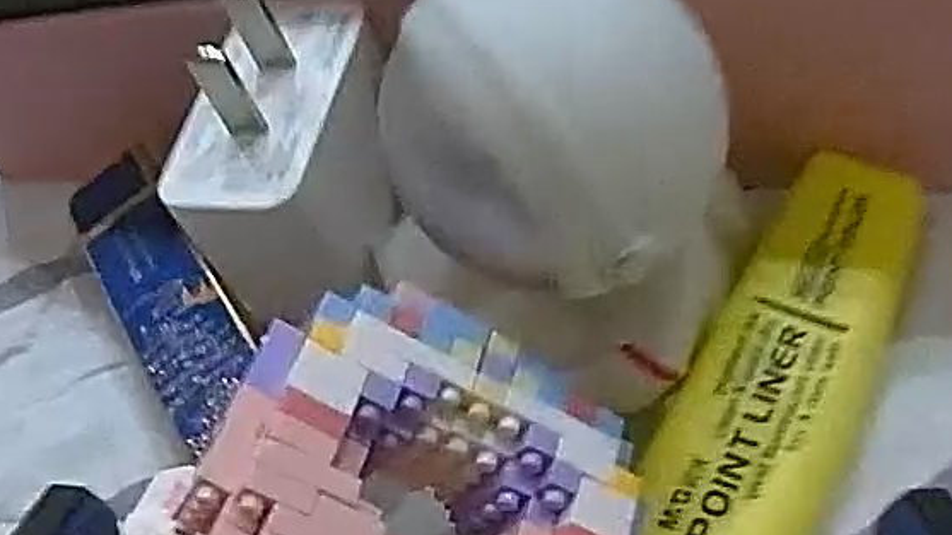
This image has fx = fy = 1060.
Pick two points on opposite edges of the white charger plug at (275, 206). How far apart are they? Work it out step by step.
Actual span ≈ 4.8 cm
Endpoints: (252, 315), (318, 8)
Apparent span = sqrt((318 - 252)^2 + (315 - 8)^2) = 314 px
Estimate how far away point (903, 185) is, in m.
0.154
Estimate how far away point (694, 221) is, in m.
0.125
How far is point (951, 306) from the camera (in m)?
0.149
